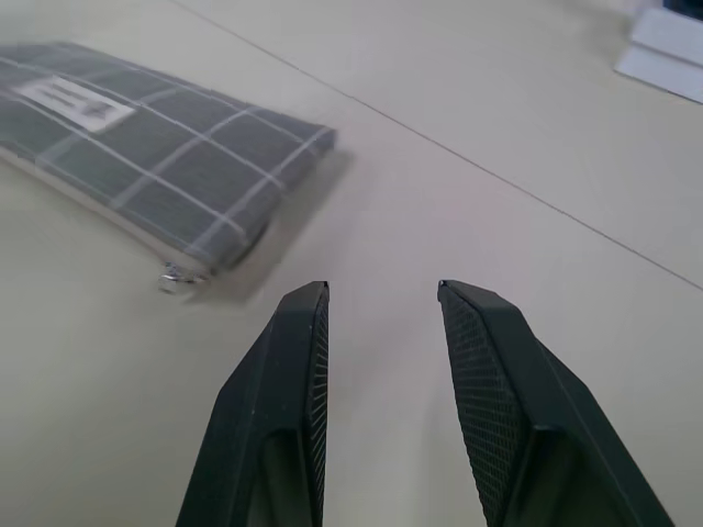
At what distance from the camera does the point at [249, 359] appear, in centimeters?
7 centimeters

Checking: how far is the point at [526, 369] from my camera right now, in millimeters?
63 millimeters

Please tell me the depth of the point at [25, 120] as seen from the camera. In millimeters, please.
211 millimeters

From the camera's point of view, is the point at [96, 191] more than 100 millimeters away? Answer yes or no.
yes

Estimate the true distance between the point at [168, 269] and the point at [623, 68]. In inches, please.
16 inches

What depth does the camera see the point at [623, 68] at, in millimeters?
383 millimeters

